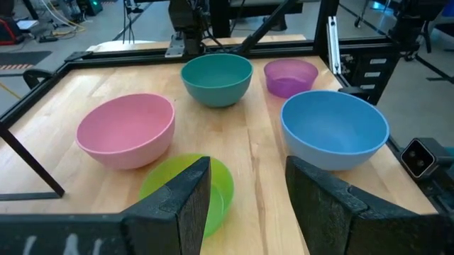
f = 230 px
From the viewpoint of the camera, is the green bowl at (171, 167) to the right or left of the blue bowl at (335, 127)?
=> Left
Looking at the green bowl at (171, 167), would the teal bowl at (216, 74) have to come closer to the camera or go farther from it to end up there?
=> Closer
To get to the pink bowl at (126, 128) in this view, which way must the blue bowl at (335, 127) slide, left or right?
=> Left
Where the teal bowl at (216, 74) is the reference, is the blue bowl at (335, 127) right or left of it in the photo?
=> Right
